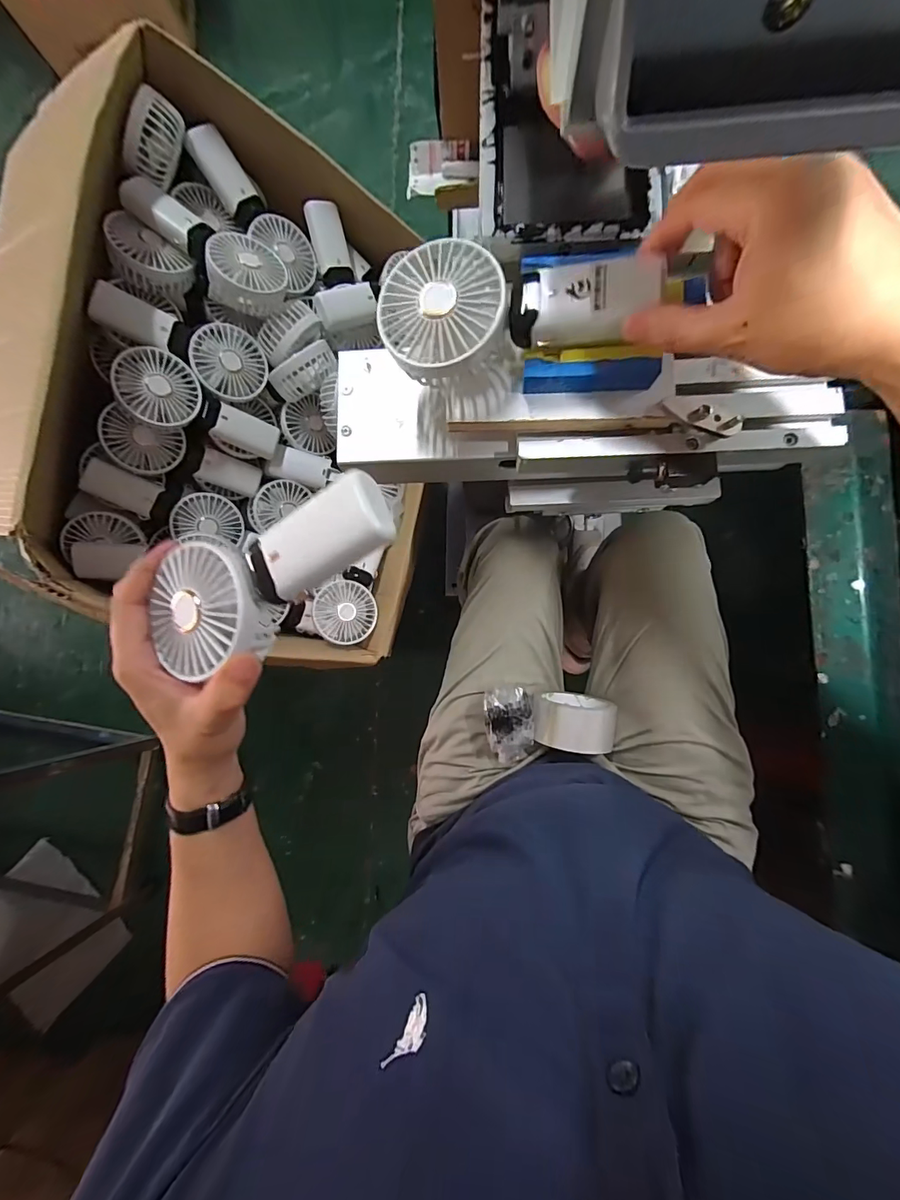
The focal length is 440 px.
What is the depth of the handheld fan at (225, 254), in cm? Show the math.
Endpoints: (120, 204), (287, 295)
Physical size: about 22.9 cm
Size in pixels = sqrt((287 - 120)^2 + (295 - 204)^2) = 190 px
Distance from the camera = focal length * physical size / size in pixels = 440 * 22.9 / 190 = 53.0 cm
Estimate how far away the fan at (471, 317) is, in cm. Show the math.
Endpoints: (376, 326), (664, 262)
Physical size: about 19.9 cm
Size in pixels = sqrt((664 - 376)^2 + (326 - 262)^2) = 295 px
Distance from the camera = focal length * physical size / size in pixels = 440 * 19.9 / 295 = 29.7 cm
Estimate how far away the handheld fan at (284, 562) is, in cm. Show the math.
Endpoints: (150, 631), (395, 524)
Physical size: about 16.8 cm
Size in pixels = sqrt((395 - 150)^2 + (631 - 524)^2) = 267 px
Distance from the camera = focal length * physical size / size in pixels = 440 * 16.8 / 267 = 27.7 cm
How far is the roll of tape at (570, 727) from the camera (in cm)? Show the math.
Endpoints: (534, 723), (616, 723)
Physical size: about 9.6 cm
Size in pixels = 616 - 534 = 82 px
Distance from the camera = focal length * physical size / size in pixels = 440 * 9.6 / 82 = 51.5 cm
